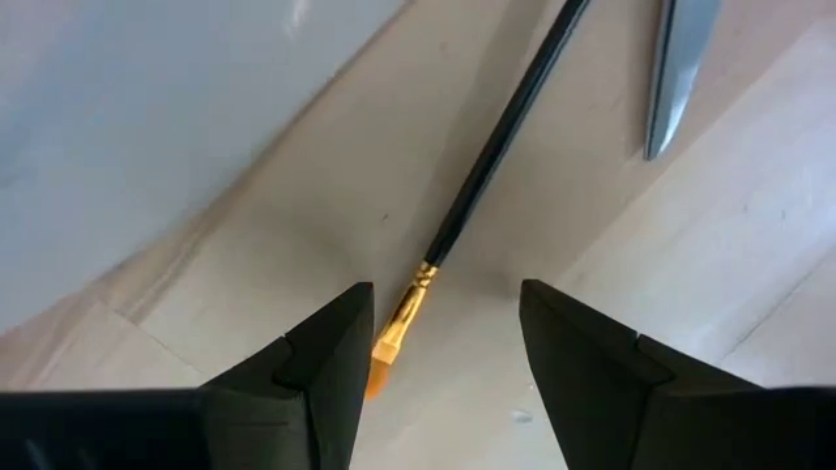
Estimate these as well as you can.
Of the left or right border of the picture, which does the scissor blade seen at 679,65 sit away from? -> Left
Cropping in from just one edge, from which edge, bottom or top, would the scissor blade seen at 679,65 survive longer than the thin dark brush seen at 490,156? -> Bottom
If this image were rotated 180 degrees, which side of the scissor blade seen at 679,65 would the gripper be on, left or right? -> Right
